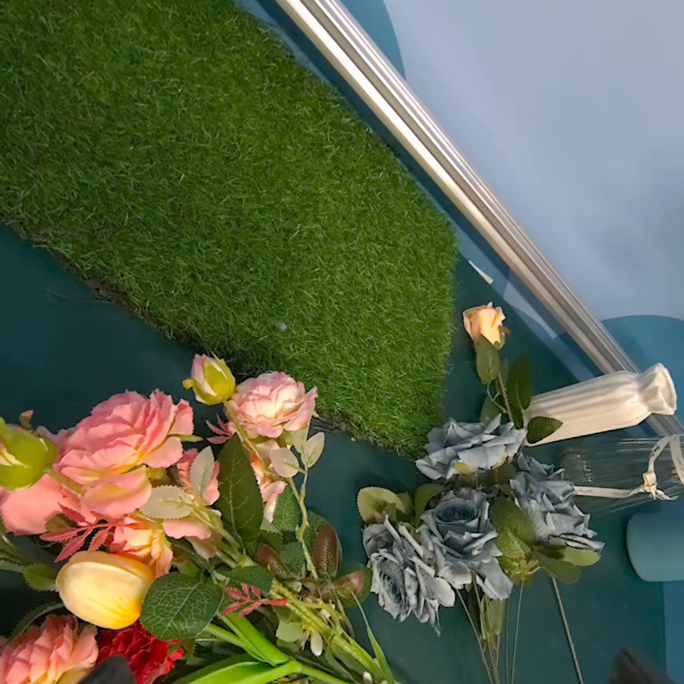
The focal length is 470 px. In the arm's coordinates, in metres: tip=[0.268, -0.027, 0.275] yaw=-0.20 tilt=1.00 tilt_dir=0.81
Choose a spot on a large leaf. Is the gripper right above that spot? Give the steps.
Large leaf: at (185, 597)
Where the gripper would land: (122, 600)
Gap right in the picture ≈ 0.026 m
Gap up in the picture ≈ 0.000 m
Picture right, in the arm's axes = (cos(yaw), sin(yaw)) = (cos(-0.20), sin(-0.20)) = (0.980, -0.199)
Picture up, in the arm's axes = (-sin(yaw), cos(yaw)) = (0.199, 0.980)
Move = gap right × picture right + gap up × picture up = 0.026 × (0.980, -0.199) + 0.000 × (0.199, 0.980) = (0.025, -0.005) m
Target = tip + move = (0.268, -0.027) + (0.025, -0.005) = (0.293, -0.032) m
Distance to move = √(0.025² + (-0.005)²) = 0.025 m
Lined up (within 0.02 m)? 0.025 ≥ 0.02, so no
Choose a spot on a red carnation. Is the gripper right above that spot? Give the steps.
Red carnation: at (133, 644)
Where the gripper would land: (122, 600)
Gap right in the picture ≈ -0.038 m (measured in the arm's xy plane; from this camera angle, the point appears right of the landing spot)
Gap up in the picture ≈ 0.002 m
Picture right, in the arm's axes = (cos(yaw), sin(yaw)) = (cos(-0.20), sin(-0.20)) = (0.980, -0.199)
Picture up, in the arm's axes = (-sin(yaw), cos(yaw)) = (0.199, 0.980)
Move = gap right × picture right + gap up × picture up = -0.038 × (0.980, -0.199) + 0.002 × (0.199, 0.980) = (-0.037, 0.010) m
Target = tip + move = (0.268, -0.027) + (-0.037, 0.010) = (0.231, -0.017) m
Distance to move = √((-0.037)² + 0.010²) = 0.038 m
Lined up (within 0.02 m)? 0.038 ≥ 0.02, so no
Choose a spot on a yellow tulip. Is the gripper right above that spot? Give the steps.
Yellow tulip: at (105, 582)
Where the gripper would land: (122, 600)
Gap right in the picture ≈ -0.009 m
Gap up in the picture ≈ 0.007 m
Picture right, in the arm's axes = (cos(yaw), sin(yaw)) = (cos(-0.20), sin(-0.20)) = (0.980, -0.199)
Picture up, in the arm's axes = (-sin(yaw), cos(yaw)) = (0.199, 0.980)
Move = gap right × picture right + gap up × picture up = -0.009 × (0.980, -0.199) + 0.007 × (0.199, 0.980) = (-0.007, 0.009) m
Target = tip + move = (0.268, -0.027) + (-0.007, 0.009) = (0.261, -0.018) m
Distance to move = √((-0.007)² + 0.009²) = 0.011 m
Lined up (within 0.02 m)? 0.011 < 0.02, so yes
